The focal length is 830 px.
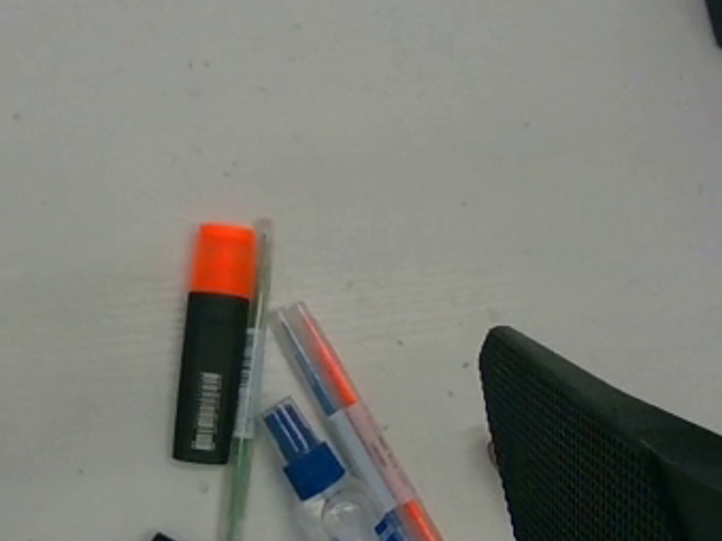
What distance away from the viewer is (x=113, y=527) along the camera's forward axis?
336mm

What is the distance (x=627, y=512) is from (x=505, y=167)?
0.345m

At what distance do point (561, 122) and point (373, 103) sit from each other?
0.333ft

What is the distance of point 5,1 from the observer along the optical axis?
376 millimetres

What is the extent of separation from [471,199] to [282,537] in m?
0.185

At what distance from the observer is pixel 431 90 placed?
0.428 metres

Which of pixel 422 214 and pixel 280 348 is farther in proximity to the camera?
pixel 422 214

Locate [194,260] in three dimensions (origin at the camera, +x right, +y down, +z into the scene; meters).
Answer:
(-0.076, -0.004, 0.370)

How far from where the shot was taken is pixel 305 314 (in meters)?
0.378

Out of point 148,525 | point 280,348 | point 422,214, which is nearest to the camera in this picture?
point 148,525

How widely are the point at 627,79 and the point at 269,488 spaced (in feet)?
0.946

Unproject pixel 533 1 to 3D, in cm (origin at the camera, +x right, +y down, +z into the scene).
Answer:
(9.3, -14.7, 45.9)

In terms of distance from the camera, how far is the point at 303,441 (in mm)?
346

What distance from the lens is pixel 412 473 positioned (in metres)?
0.377

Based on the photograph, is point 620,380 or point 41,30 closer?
point 41,30

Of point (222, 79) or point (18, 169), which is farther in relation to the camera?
point (222, 79)

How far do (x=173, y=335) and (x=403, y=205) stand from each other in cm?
12.8

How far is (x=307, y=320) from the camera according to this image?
37.7cm

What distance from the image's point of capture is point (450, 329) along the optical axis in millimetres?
399

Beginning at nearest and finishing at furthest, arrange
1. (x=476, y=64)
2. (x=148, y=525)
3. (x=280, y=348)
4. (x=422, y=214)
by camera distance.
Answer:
1. (x=148, y=525)
2. (x=280, y=348)
3. (x=422, y=214)
4. (x=476, y=64)

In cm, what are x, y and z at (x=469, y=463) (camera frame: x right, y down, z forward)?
(4.8, 8.7, 38.5)

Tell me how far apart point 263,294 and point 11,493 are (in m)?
0.135

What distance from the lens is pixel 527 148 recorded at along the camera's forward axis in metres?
0.435
